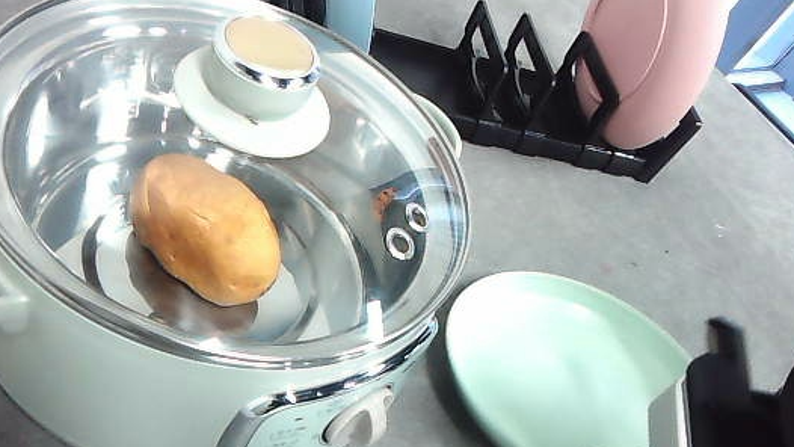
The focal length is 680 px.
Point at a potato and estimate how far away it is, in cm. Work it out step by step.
Pixel: (200, 219)
Opposite edges: (138, 179), (275, 278)
Span in the image = √((275 - 138)² + (278 - 179)²) = 169 px
Physical span ≈ 8.9 cm
Distance = focal length · physical span / span in the image = 680 · 8.9 / 169 = 35.8 cm
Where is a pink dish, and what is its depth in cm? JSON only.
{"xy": [655, 20], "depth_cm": 59.6}
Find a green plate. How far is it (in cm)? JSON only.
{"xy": [562, 364], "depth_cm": 52.9}
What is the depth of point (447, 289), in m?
0.323
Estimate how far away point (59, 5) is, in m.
0.339
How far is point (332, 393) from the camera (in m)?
0.296
